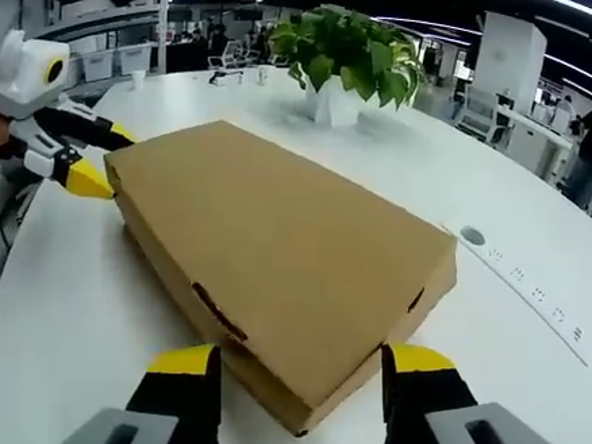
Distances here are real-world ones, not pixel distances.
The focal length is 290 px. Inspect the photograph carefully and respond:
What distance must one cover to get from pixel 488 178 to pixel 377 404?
0.57m

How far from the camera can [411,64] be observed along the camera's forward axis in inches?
21.12

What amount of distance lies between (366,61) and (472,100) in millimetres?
2888

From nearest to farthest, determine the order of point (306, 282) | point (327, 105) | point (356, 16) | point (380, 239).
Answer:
point (306, 282) → point (380, 239) → point (356, 16) → point (327, 105)

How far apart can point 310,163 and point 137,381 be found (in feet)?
0.71

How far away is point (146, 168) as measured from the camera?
0.709 feet

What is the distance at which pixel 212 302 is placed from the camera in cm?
12.0

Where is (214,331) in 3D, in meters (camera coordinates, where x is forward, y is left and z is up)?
(0.128, 0.040, -0.053)

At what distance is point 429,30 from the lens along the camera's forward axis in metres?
4.73

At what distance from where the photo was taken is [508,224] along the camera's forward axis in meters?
0.38

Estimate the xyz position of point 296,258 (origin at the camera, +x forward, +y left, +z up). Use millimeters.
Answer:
(143, 0, -18)

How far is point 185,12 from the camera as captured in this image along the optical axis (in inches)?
192.93

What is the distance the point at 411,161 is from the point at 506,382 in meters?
0.46

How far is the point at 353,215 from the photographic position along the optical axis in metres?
0.17

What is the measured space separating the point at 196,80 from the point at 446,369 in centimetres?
137.7

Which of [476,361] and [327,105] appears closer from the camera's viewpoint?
[476,361]

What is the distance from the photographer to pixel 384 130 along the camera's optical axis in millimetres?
689

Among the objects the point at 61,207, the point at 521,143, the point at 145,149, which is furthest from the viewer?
the point at 521,143

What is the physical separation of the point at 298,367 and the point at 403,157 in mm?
534

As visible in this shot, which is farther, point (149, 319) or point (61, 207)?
point (61, 207)

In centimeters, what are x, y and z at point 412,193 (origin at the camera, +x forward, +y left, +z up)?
(42.2, -18.4, 4.5)

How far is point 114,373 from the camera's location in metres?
0.16
